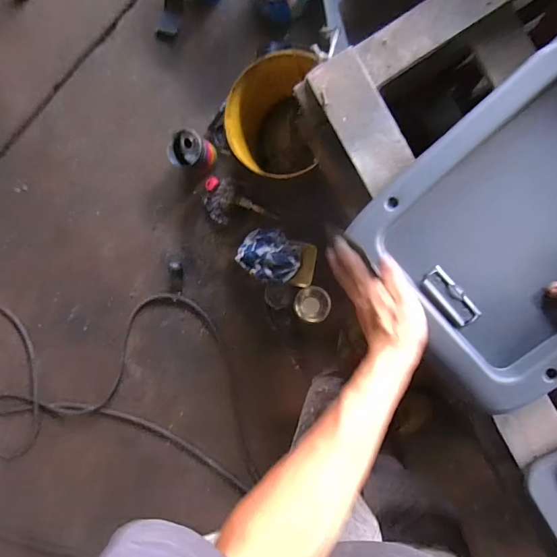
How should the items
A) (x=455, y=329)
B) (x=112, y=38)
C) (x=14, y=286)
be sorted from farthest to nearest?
(x=14, y=286) > (x=112, y=38) > (x=455, y=329)

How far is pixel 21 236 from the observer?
52.85 inches

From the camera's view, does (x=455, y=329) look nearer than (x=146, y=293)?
Yes

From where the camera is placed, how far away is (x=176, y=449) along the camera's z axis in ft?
4.318

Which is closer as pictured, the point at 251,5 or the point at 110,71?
the point at 251,5

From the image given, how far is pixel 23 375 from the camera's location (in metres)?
1.421

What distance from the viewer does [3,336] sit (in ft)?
4.577

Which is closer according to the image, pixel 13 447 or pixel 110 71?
pixel 110 71

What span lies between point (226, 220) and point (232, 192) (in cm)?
8.6

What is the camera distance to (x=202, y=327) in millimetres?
1252

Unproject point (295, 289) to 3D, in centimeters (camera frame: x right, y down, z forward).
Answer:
(4.3, 2.9, 102.3)

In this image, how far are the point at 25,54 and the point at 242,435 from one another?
1.495 metres

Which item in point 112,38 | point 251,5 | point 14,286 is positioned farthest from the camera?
point 14,286

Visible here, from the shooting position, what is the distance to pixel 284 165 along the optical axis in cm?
106.6

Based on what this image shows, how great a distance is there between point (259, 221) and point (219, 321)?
0.337 meters

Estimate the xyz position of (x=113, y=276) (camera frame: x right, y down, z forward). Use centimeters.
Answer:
(-53.8, -0.6, 128.6)

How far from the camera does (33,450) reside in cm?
139.7

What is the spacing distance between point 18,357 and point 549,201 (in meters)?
1.623

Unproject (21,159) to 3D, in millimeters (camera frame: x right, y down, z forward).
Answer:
(-854, -395, 1309)

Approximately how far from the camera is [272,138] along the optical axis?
102.8cm

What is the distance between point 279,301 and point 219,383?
40.7cm

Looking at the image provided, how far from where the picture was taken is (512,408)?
45.1cm

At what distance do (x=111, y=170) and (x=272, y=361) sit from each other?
788mm
